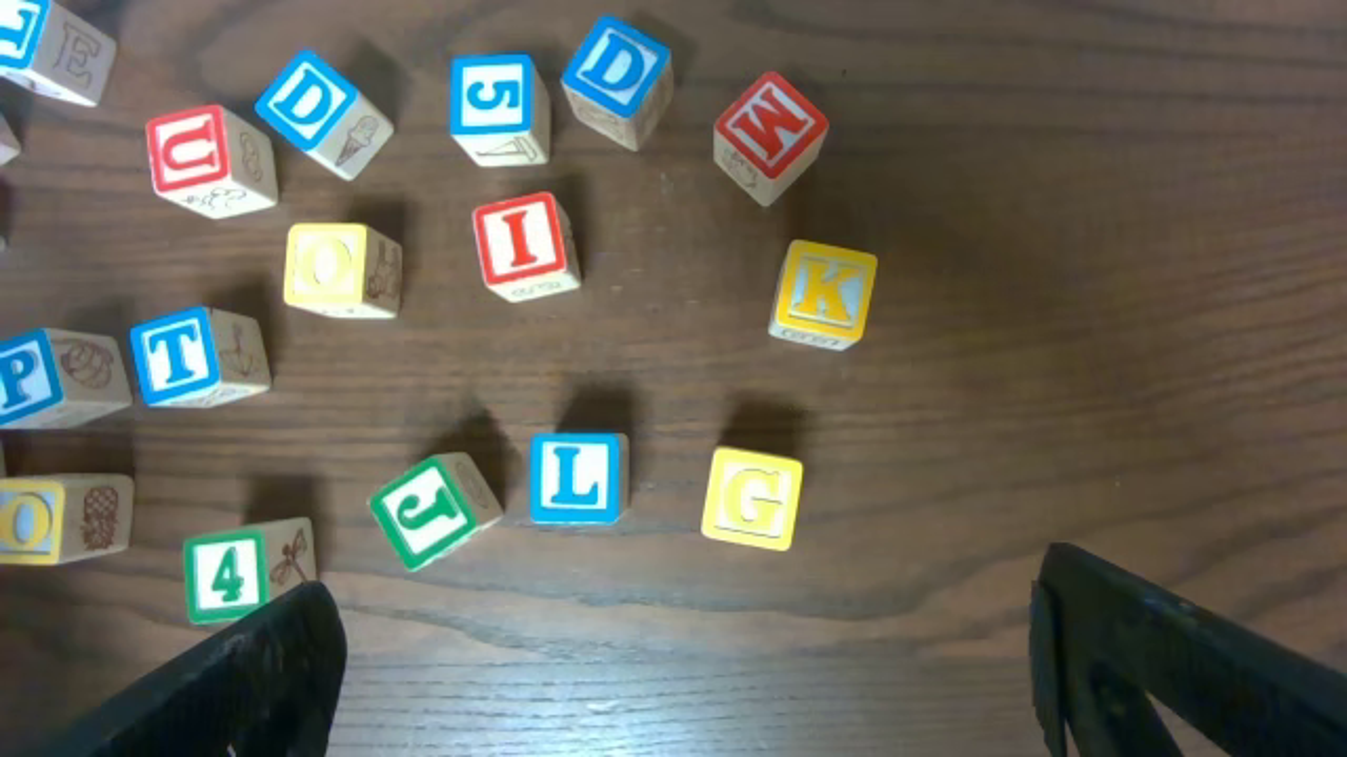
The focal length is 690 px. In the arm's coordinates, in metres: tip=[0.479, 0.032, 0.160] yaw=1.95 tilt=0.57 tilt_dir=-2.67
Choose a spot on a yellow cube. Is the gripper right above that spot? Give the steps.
Yellow cube: at (750, 512)
Spot straight below the gripper: (694, 526)
Error right in the picture ≈ 0.019 m
Error up in the picture ≈ 0.007 m
Picture right, in the arm's axes = (cos(yaw), sin(yaw)) = (cos(1.95), sin(1.95)) = (-0.370, 0.929)
Picture up, in the arm's axes = (-sin(yaw), cos(yaw)) = (-0.929, -0.370)
Move = error right · picture right + error up · picture up = 0.019 · (-0.370, 0.929) + 0.007 · (-0.929, -0.370) = (-0.014, 0.015) m
Goal = tip + move = (0.479, 0.032) + (-0.014, 0.015) = (0.465, 0.047) m
Length of the move = √((-0.014)² + 0.015²) = 0.021 m
Lined up (within 0.02 m)? 0.021 ≥ 0.02, so no
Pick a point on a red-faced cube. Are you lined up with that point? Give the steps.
Red-faced cube: at (213, 165)
Spot straight below the gripper: (694, 526)
Error right in the picture ≈ -0.178 m
Error up in the picture ≈ 0.132 m
Picture right, in the arm's axes = (cos(yaw), sin(yaw)) = (cos(1.95), sin(1.95)) = (-0.370, 0.929)
Picture up, in the arm's axes = (-sin(yaw), cos(yaw)) = (-0.929, -0.370)
Move = error right · picture right + error up · picture up = -0.178 · (-0.370, 0.929) + 0.132 · (-0.929, -0.370) = (-0.057, -0.214) m
Goal = tip + move = (0.479, 0.032) + (-0.057, -0.214) = (0.422, -0.182) m
Length of the move = √((-0.057)² + (-0.214)²) = 0.221 m
Lined up (within 0.02 m)? 0.221 ≥ 0.02, so no
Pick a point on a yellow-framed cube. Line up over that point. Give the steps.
Yellow-framed cube: at (344, 261)
Spot straight below the gripper: (694, 526)
Error right in the picture ≈ -0.125 m
Error up in the picture ≈ 0.095 m
Picture right, in the arm's axes = (cos(yaw), sin(yaw)) = (cos(1.95), sin(1.95)) = (-0.370, 0.929)
Picture up, in the arm's axes = (-sin(yaw), cos(yaw)) = (-0.929, -0.370)
Move = error right · picture right + error up · picture up = -0.125 · (-0.370, 0.929) + 0.095 · (-0.929, -0.370) = (-0.042, -0.151) m
Goal = tip + move = (0.479, 0.032) + (-0.042, -0.151) = (0.437, -0.119) m
Length of the move = √((-0.042)² + (-0.151)²) = 0.157 m
Lined up before moving (within 0.02 m)? 0.157 ≥ 0.02, so no
